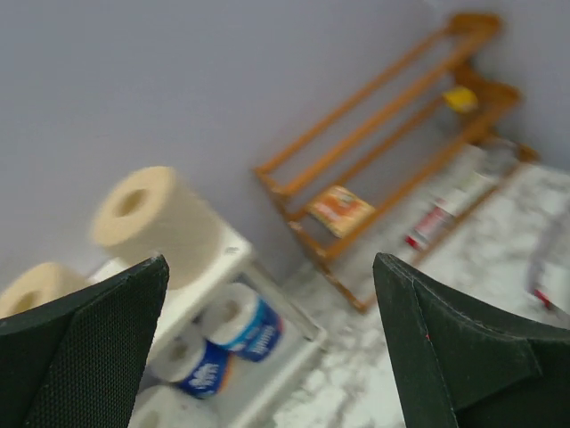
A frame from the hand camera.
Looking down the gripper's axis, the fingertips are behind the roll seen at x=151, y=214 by 15.5 cm.
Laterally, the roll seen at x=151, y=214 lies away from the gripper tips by 13.3 cm left.
